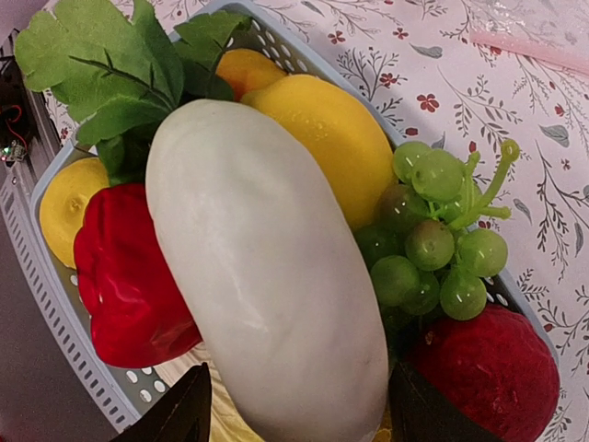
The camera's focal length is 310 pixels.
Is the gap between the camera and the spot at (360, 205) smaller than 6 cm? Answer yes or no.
no
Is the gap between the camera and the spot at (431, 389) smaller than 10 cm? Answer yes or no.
yes
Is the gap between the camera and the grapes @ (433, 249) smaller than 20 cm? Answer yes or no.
yes
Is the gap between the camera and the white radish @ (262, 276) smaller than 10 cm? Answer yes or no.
yes
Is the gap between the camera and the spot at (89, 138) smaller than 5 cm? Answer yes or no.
no
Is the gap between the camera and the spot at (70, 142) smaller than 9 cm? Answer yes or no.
no
